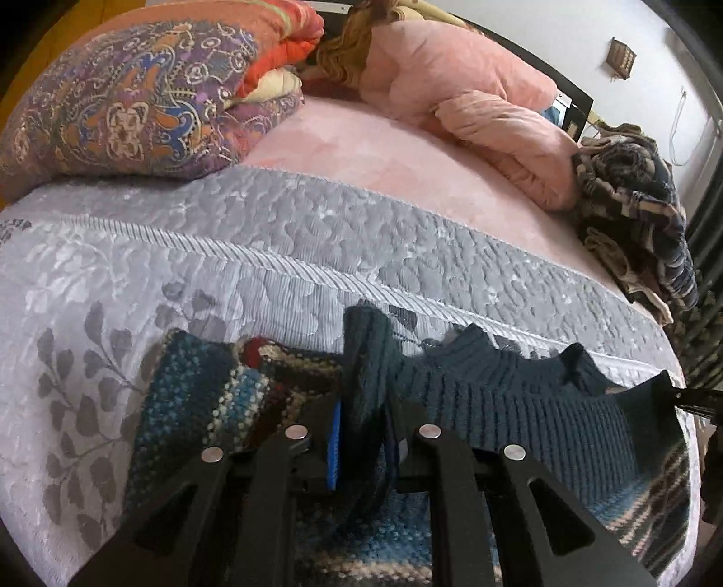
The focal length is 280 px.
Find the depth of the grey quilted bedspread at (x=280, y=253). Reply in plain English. The range from the camera to the grey quilted bedspread at (x=280, y=253) is 7.7 inches.
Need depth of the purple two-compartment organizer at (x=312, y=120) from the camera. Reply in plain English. I can't spot any purple two-compartment organizer.
